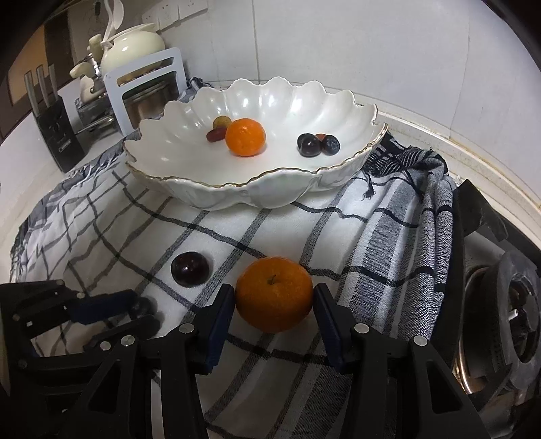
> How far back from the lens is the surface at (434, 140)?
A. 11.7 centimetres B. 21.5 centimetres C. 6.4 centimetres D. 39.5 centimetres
B
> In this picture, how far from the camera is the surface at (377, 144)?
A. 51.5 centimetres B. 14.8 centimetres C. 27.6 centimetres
B
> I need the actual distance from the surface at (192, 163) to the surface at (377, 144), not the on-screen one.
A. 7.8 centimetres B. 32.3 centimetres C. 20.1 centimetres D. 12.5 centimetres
C
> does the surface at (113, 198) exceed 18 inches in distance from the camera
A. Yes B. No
B
